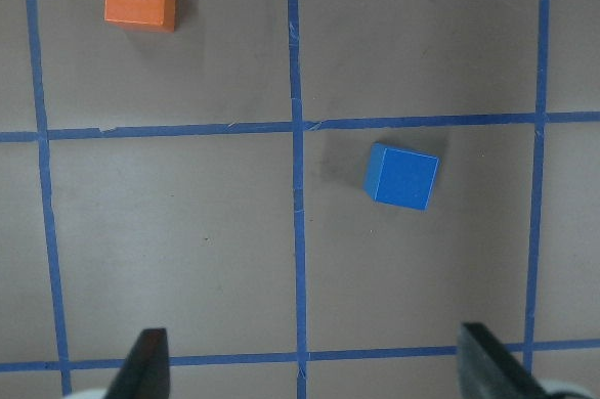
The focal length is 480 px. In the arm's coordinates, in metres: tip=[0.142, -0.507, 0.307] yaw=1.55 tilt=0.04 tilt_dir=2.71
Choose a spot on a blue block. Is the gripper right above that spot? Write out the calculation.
Blue block: pixel (400, 175)
Going straight down, the gripper lands at: (282, 200)
Offset right in the picture ≈ 0.103 m
Offset up in the picture ≈ 0.028 m
Picture right, in the arm's axes = (cos(yaw), sin(yaw)) = (cos(1.55), sin(1.55)) = (0.021, 1.000)
Picture up, in the arm's axes = (-sin(yaw), cos(yaw)) = (-1.000, 0.021)
Move = offset right × picture right + offset up × picture up = 0.103 × (0.021, 1.000) + 0.028 × (-1.000, 0.021) = (-0.026, 0.104) m
New position = tip + move = (0.142, -0.507) + (-0.026, 0.104) = (0.116, -0.403) m
Distance to move = √((-0.026)² + 0.104²) = 0.107 m
Lined up (within 0.02 m)? 0.107 ≥ 0.02, so no
